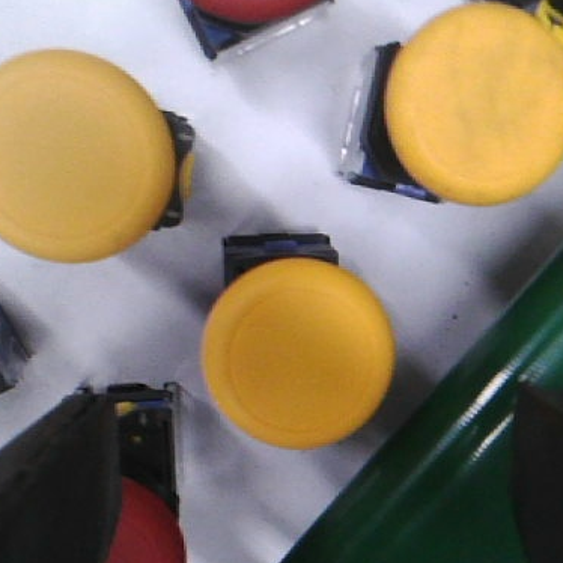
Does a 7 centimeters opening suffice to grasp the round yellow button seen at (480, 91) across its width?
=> yes
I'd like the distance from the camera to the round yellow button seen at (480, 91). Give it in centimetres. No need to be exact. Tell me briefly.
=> From the lens, the round yellow button seen at (480, 91) is about 14 centimeters away.
